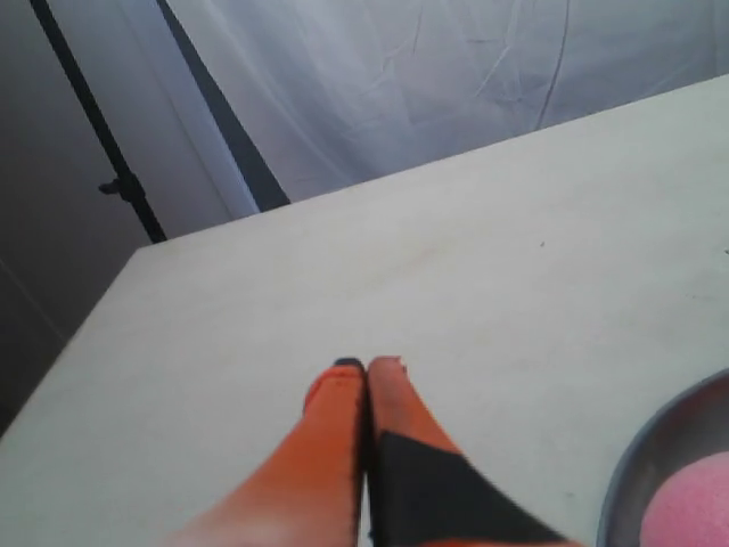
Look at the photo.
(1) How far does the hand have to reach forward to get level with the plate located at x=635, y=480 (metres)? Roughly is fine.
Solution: Approximately 0.11 m
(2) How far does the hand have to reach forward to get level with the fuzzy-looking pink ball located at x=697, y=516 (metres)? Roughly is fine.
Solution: Approximately 0.07 m
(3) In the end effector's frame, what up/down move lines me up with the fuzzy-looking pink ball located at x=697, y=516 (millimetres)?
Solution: Down: 100 mm
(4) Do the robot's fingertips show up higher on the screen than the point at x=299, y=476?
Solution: Yes
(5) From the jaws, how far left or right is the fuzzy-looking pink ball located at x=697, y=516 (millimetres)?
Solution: Right: 127 mm
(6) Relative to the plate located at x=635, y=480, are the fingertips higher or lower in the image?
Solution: Higher
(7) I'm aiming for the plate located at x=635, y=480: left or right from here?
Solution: Right
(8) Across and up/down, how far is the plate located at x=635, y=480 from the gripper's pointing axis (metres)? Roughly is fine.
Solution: Right: 0.12 m, down: 0.12 m
